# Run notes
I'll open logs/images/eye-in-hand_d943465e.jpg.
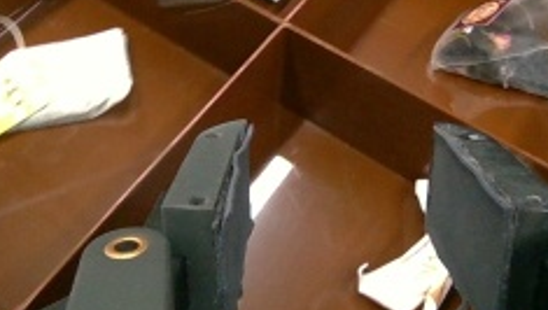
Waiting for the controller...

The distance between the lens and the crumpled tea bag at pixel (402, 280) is 0.17 metres.
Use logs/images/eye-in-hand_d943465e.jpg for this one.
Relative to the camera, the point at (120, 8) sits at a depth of 0.23 metres.
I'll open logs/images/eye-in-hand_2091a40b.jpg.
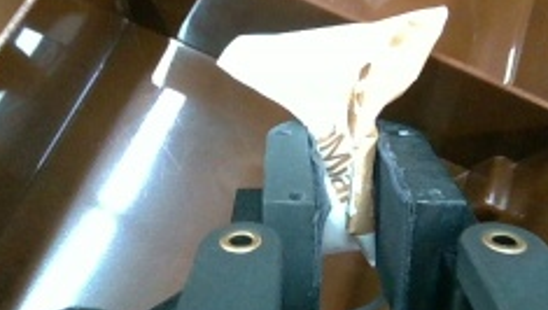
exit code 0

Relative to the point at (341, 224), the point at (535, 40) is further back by 0.07 metres.
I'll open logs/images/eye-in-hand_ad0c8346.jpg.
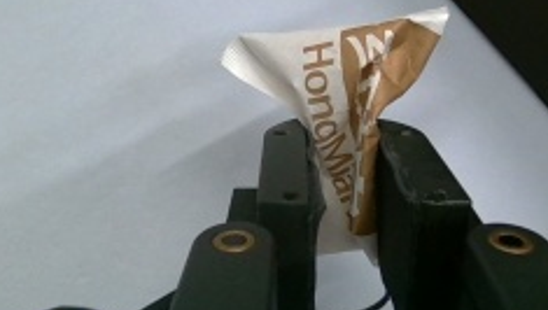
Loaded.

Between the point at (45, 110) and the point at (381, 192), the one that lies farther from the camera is the point at (45, 110).
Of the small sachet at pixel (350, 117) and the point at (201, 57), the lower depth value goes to the small sachet at pixel (350, 117).
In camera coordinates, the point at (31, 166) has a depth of 0.13 metres.
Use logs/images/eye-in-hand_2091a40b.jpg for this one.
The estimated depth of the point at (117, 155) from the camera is 0.15 metres.
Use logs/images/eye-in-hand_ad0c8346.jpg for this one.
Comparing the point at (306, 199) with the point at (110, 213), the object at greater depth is the point at (110, 213).
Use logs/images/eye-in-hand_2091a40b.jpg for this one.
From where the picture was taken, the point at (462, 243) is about 0.07 metres away.
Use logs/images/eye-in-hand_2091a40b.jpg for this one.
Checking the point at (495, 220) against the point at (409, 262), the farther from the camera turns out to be the point at (495, 220).
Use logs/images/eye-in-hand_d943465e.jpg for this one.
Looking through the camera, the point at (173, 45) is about 0.23 metres away.
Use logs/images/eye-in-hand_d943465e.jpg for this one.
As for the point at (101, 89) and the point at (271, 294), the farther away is the point at (101, 89).
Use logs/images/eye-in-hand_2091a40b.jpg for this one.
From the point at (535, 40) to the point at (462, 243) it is 0.12 metres.
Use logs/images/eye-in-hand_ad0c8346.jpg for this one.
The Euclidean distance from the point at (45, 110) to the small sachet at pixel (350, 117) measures 0.08 metres.
